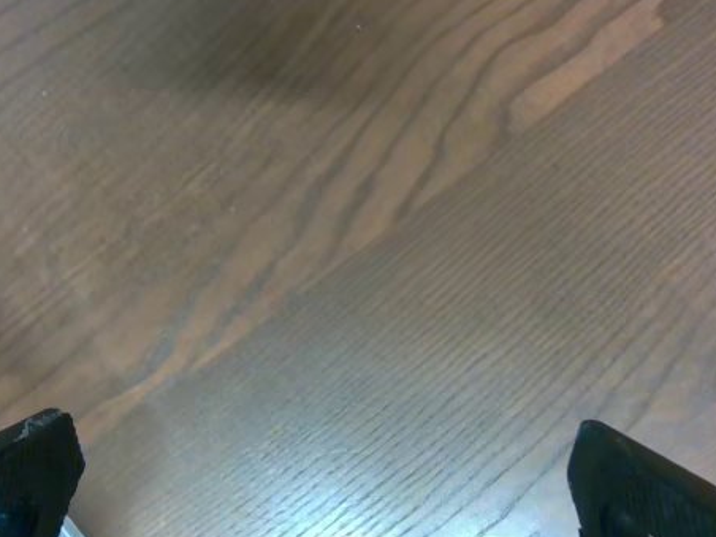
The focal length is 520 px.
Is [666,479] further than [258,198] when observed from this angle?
No

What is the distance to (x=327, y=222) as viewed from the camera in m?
0.287

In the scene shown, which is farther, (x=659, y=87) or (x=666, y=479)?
(x=659, y=87)

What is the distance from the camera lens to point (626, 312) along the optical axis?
0.291m

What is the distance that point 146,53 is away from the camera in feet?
0.936

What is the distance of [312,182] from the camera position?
0.287m

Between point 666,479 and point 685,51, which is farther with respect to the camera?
point 685,51

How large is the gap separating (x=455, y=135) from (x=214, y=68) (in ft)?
0.462

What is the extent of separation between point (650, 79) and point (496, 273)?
13.5 cm

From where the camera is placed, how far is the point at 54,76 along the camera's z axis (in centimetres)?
28.4

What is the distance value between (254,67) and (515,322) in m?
0.204

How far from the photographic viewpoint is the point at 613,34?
29.3 centimetres

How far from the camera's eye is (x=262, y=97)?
11.29 inches

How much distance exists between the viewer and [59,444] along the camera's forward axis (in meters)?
0.087

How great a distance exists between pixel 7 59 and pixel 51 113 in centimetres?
4.2

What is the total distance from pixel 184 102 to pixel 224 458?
20.3 centimetres

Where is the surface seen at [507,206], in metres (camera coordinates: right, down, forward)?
(0.082, -0.034, 0.290)

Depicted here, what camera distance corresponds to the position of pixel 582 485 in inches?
3.68

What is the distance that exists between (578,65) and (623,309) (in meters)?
0.136

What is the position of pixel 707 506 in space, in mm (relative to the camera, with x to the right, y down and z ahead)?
(43, 29, 67)

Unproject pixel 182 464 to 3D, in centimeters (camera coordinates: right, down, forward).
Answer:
(-9.9, 11.1, 28.3)
